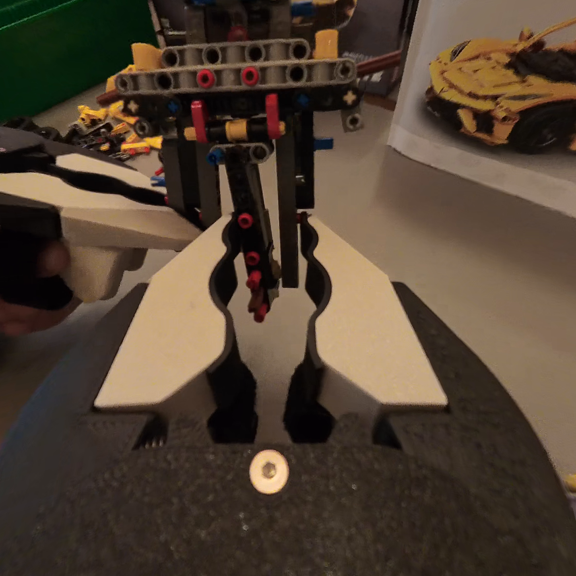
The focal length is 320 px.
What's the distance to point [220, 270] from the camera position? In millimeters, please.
98 millimeters
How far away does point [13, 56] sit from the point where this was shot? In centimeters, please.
35 centimeters
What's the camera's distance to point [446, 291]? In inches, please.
9 inches
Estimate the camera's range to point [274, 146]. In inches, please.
5 inches
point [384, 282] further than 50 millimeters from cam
yep
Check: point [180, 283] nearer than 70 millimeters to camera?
nope
